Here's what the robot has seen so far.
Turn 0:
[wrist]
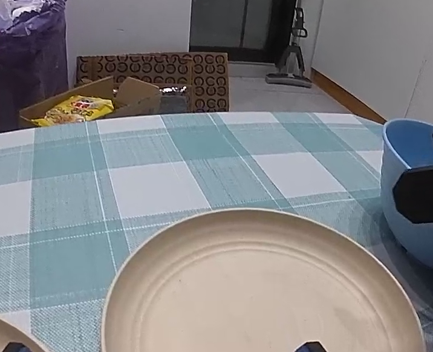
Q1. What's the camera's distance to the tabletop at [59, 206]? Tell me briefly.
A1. Depth: 291 millimeters.

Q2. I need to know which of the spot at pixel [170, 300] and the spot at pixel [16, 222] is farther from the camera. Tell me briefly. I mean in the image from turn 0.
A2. The spot at pixel [16, 222], I'd say.

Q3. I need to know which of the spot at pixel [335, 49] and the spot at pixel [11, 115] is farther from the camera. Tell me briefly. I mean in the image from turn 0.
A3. Probably the spot at pixel [335, 49].

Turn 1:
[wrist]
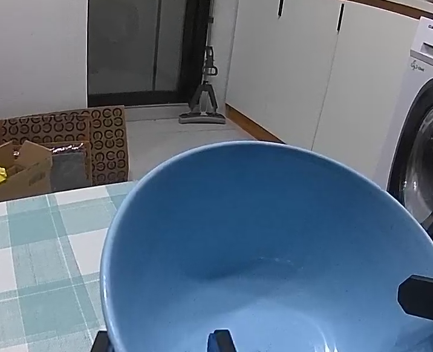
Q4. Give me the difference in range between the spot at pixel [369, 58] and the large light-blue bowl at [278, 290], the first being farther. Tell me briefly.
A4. Around 1075 millimeters, I think.

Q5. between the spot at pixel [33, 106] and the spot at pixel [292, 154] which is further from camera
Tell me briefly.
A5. The spot at pixel [33, 106] is more distant.

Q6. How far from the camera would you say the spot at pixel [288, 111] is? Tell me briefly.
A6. About 1762 millimeters.

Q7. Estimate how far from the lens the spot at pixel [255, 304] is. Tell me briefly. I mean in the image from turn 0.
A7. Somewhere near 232 millimeters.

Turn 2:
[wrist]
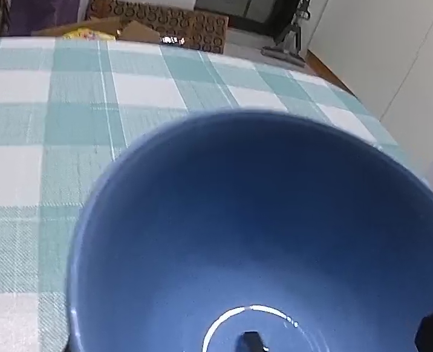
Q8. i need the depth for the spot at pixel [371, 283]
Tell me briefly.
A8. Looks like 170 millimeters.

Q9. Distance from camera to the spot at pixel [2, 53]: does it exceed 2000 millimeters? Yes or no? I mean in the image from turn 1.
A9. no

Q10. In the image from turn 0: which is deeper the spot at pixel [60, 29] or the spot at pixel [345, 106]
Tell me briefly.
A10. I'd go with the spot at pixel [345, 106].

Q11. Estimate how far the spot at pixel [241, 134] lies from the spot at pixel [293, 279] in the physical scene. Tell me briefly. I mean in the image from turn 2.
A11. ~77 millimeters

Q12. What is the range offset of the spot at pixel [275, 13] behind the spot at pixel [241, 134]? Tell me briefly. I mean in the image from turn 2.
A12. Close to 1866 millimeters.

